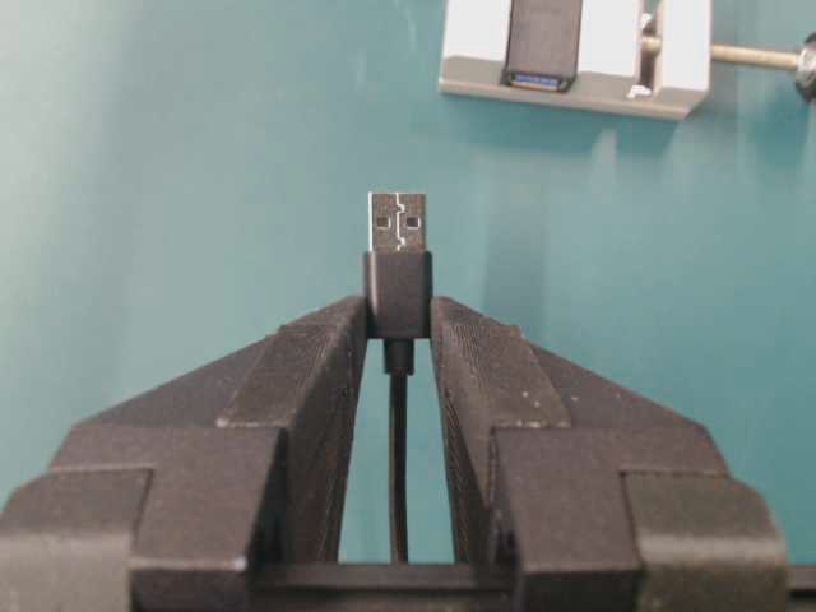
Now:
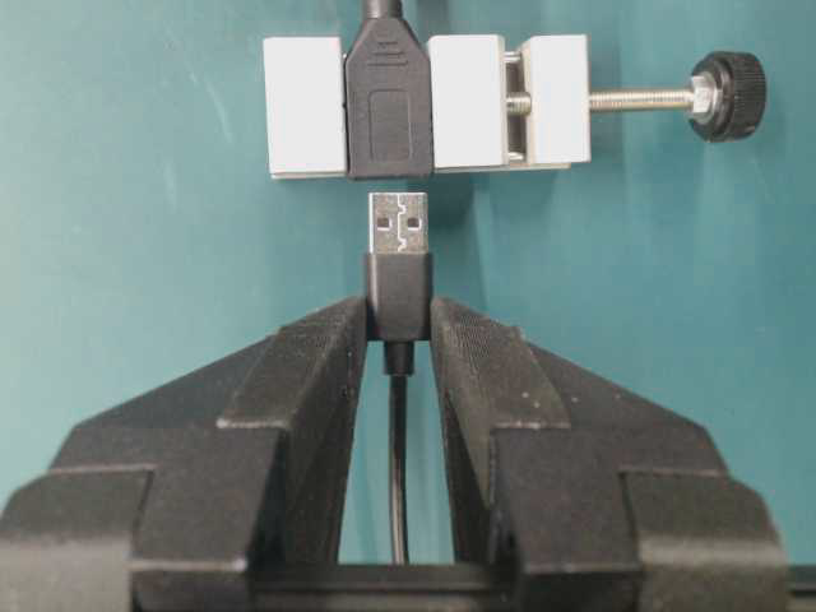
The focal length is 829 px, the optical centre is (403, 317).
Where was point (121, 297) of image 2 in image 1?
[294, 146]
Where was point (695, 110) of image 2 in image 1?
[800, 69]
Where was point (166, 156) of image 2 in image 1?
[357, 49]
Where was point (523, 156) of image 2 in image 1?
[650, 91]
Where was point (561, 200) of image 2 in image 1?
[675, 146]
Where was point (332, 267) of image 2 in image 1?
[471, 158]
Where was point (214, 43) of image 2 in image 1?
out of view
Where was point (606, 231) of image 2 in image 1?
[712, 178]
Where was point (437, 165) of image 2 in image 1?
[578, 67]
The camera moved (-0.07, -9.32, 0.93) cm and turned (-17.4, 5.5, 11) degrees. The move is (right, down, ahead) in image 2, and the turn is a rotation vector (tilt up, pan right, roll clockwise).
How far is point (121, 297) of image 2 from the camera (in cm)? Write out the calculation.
In image 1: (294, 146)
Lens distortion: small
Corrected for the turn = (294, 146) rotated by (17.4, -5.5, -11) degrees = (132, -112)
Parallax in y = -112 − 297 = -409 px
Pixels from centre = -112 − 317 = -429 px
Depth = (focal length × move down − pixels from centre × move ahead) ÷ parallax = (829 × (-9.32) − (-429) × 0.93) ÷ (-409) = (-7726.28 − (-398.97)) ÷ (-409) = -7327.31 ÷ (-409) = 17.9 cm
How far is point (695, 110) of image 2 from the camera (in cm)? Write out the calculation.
In image 1: (800, 69)
Lens distortion: small
Corrected for the turn = (800, 69) rotated by (17.4, -5.5, -11) degrees = (677, -302)
Parallax in y = -302 − 110 = -412 px
Pixels from centre = -302 − 317 = -619 px
Depth = (focal length × move down − pixels from centre × move ahead) ÷ parallax = (829 × (-9.32) − (-619) × 0.93) ÷ (-412) = (-7726.28 − (-575.67)) ÷ (-412) = -7150.61 ÷ (-412) = 17.4 cm
